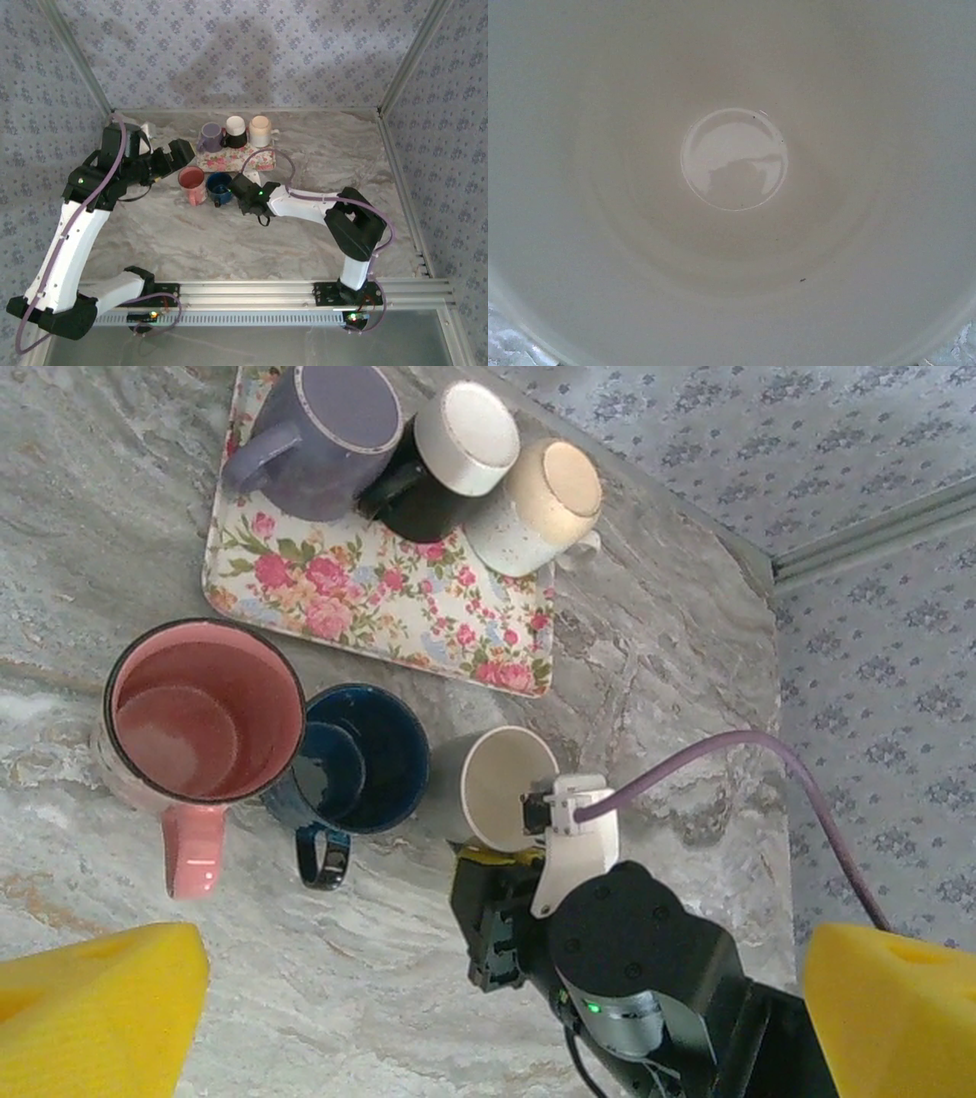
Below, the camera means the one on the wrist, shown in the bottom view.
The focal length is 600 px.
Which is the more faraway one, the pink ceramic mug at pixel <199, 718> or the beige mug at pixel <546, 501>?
That would be the beige mug.
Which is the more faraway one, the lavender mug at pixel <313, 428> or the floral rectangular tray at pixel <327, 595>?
That would be the floral rectangular tray.
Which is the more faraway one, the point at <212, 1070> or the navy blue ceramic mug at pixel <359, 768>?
That would be the navy blue ceramic mug at pixel <359, 768>.
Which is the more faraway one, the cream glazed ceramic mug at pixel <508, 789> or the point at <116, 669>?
That would be the cream glazed ceramic mug at pixel <508, 789>.
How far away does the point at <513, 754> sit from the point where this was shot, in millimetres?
I'd estimate 414 mm.
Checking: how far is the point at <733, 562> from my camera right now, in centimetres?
About 81.2 cm from the camera.
